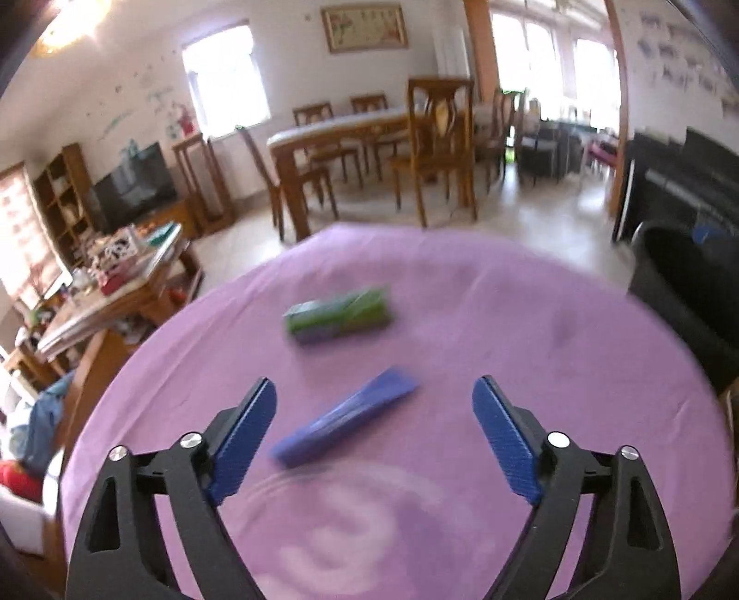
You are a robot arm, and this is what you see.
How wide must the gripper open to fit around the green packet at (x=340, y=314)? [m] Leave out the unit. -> 0.030
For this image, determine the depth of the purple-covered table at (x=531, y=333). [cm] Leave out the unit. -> 18.9
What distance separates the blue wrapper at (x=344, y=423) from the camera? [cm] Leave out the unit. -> 15.9
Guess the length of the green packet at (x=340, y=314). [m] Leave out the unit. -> 0.083
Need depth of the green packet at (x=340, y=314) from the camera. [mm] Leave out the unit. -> 216
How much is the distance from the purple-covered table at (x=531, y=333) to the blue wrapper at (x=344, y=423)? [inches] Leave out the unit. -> 5.8
